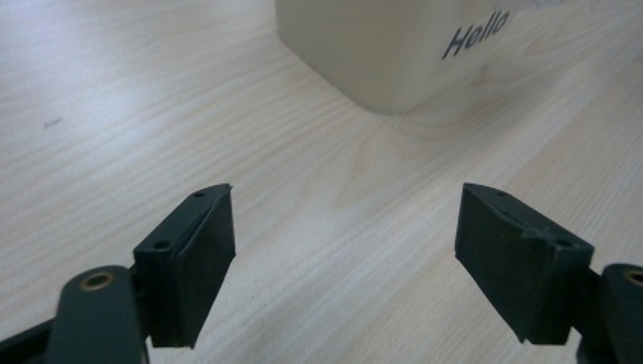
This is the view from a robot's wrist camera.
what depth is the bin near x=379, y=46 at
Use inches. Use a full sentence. From the lens, the bin near x=379, y=46 is about 7.7in away.
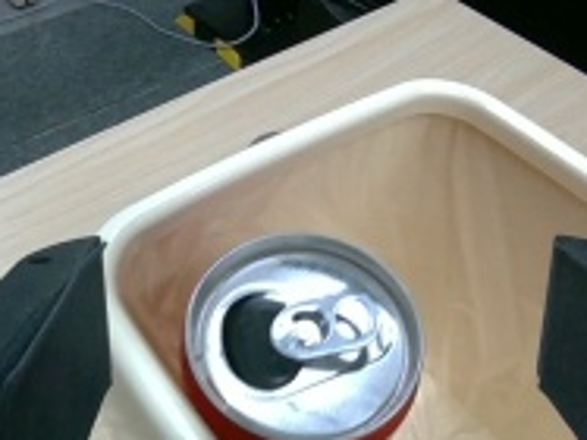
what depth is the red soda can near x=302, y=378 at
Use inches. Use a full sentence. From the lens, the red soda can near x=302, y=378 is about 5.8in away.
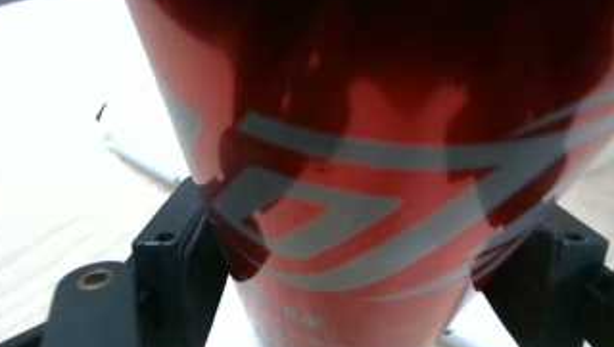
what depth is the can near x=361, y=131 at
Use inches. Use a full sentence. From the lens, the can near x=361, y=131 is about 1.6in away.
